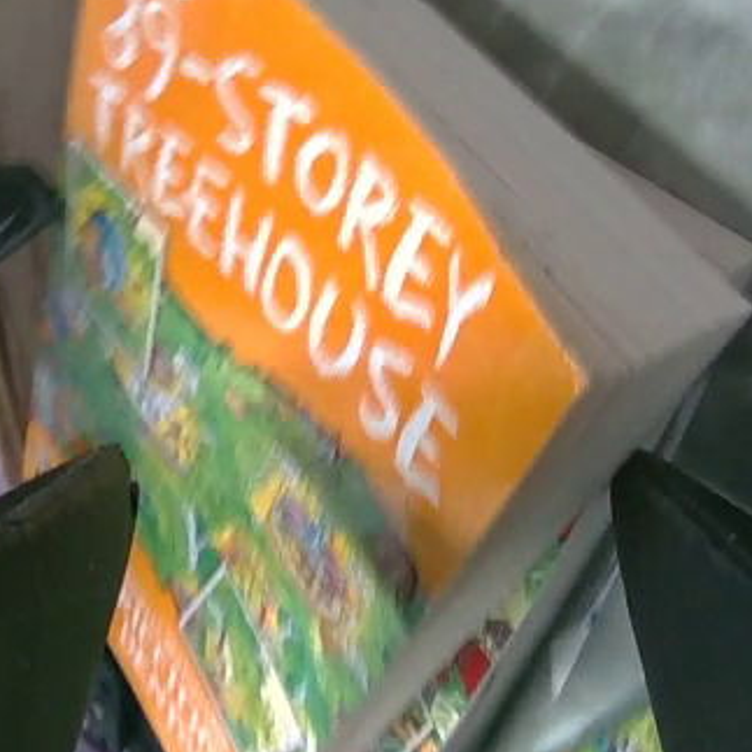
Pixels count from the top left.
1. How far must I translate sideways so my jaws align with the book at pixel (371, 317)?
1 mm to the right
